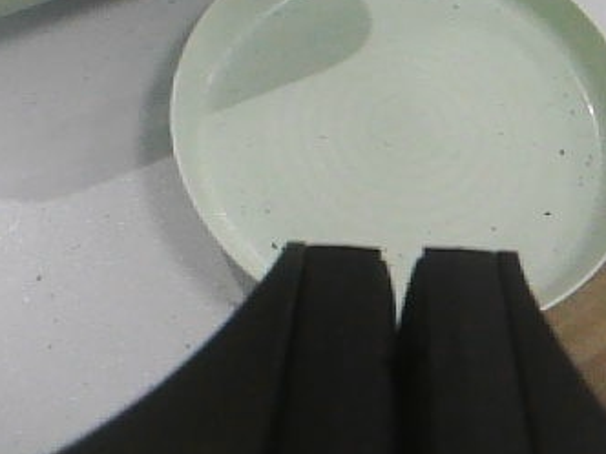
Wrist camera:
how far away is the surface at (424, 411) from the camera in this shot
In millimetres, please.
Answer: About 84 mm from the camera.
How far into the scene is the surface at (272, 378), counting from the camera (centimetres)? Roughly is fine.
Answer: Around 9 cm.
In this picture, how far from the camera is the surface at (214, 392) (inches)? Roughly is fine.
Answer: I'd estimate 3 in.
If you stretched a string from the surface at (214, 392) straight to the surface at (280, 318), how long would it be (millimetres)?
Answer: It comes to 15 mm.
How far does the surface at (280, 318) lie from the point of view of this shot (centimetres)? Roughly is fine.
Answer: Approximately 10 cm.
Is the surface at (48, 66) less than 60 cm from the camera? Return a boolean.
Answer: true
